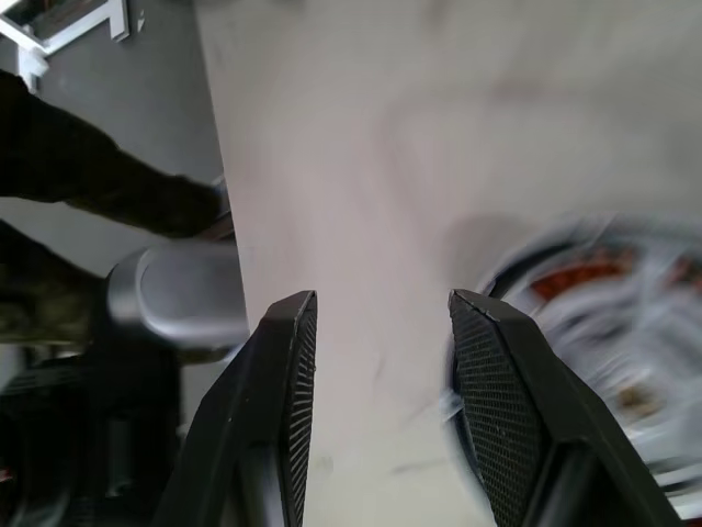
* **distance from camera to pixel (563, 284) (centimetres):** 12.1
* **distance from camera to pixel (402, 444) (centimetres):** 13.9
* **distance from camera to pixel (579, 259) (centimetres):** 12.0
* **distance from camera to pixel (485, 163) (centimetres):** 14.2
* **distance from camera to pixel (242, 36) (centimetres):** 19.4
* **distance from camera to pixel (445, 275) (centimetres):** 14.2
